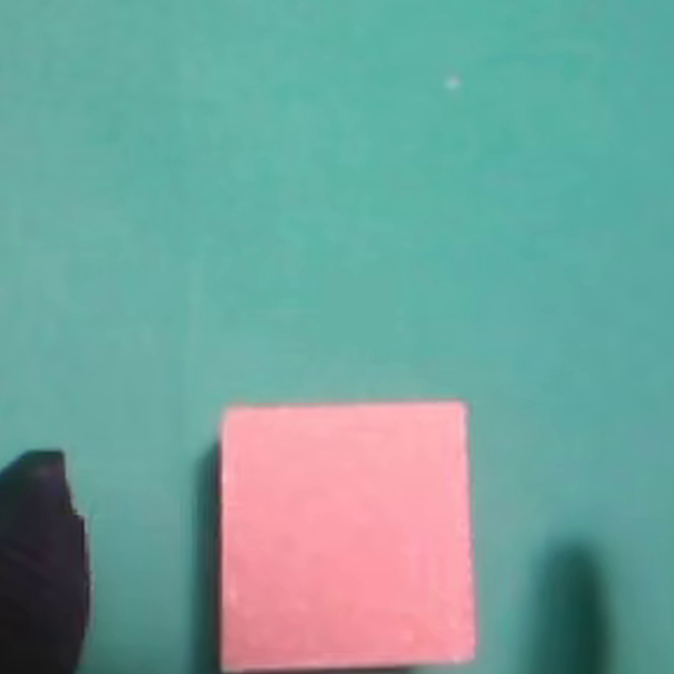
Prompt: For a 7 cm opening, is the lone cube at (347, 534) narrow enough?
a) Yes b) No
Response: a

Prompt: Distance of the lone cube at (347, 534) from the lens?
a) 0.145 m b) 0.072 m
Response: a

